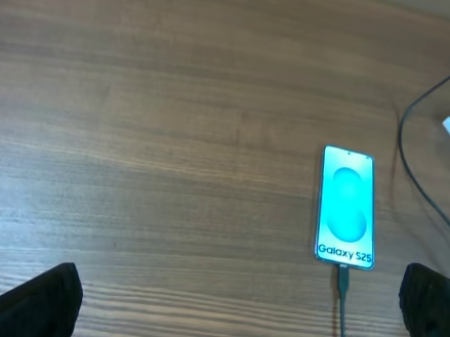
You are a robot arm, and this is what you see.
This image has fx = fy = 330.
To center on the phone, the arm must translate right.
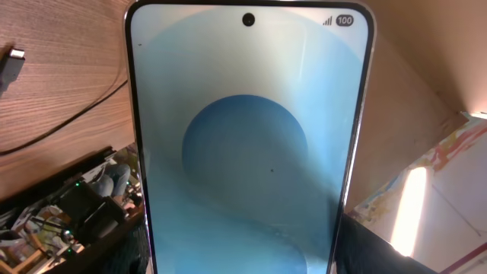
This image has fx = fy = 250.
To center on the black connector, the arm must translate left.
